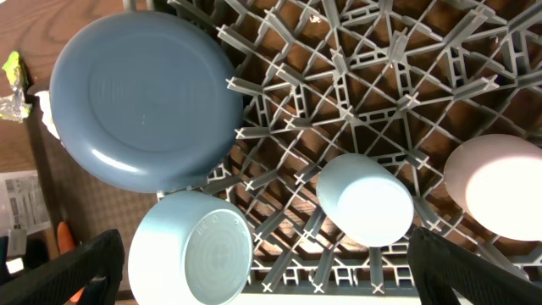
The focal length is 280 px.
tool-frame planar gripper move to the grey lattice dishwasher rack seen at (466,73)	20 cm right, 3 cm up.
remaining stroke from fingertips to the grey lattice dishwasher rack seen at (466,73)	21 cm.
